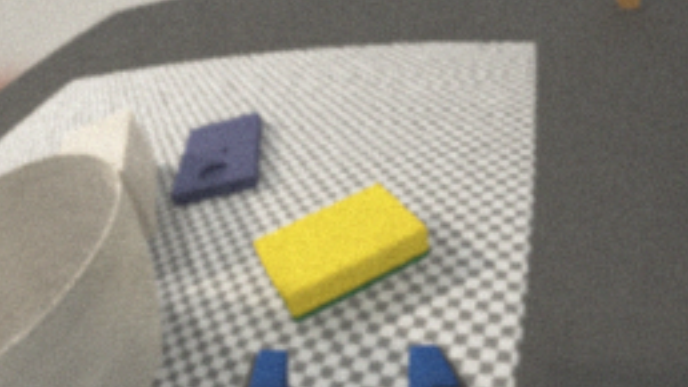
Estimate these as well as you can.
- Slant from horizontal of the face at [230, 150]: 2 degrees
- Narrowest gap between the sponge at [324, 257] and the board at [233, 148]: 0.097 m
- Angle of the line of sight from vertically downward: 54 degrees
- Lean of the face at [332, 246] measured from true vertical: 90 degrees
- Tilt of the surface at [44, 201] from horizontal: 83 degrees
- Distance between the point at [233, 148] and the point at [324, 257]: 0.209 m
